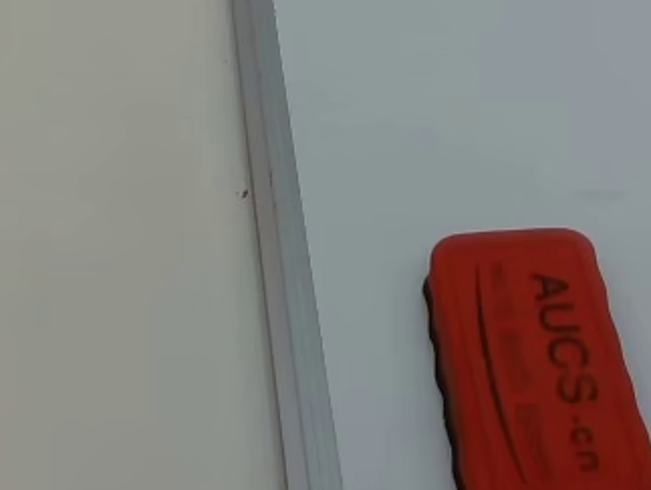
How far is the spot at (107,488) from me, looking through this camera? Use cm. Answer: It's 38.4 centimeters away.
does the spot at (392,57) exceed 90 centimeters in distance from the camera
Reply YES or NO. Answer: NO.
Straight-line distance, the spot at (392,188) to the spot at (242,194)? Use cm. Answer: 5.7 centimeters or so.
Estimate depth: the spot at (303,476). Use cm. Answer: Around 38.9 centimeters.
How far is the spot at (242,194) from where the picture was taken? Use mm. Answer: I'd estimate 465 millimeters.
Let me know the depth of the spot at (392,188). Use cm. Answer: Maybe 46.8 centimeters.
